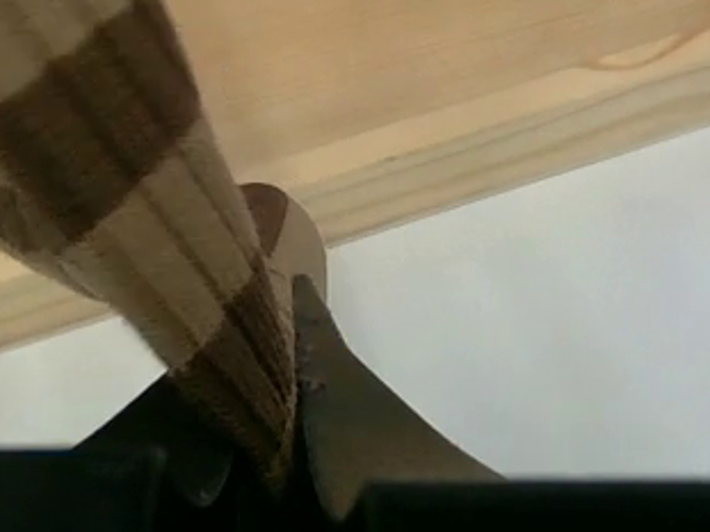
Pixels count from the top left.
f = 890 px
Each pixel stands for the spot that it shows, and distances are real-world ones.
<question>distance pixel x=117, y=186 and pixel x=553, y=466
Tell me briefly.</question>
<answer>It comes to 28.9 centimeters.</answer>
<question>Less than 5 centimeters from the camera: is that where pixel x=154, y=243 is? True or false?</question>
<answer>False.</answer>
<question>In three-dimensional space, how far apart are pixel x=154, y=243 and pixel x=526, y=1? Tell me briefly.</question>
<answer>approx 39.3 centimeters</answer>
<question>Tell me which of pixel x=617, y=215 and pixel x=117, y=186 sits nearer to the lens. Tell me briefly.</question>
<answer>Pixel x=117, y=186.</answer>
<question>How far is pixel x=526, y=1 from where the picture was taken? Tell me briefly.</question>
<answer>Its depth is about 43.5 centimeters.</answer>
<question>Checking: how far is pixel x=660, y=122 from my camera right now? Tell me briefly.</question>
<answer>38.4 centimeters or so.</answer>
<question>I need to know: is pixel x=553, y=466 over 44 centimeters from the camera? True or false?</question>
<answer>False.</answer>
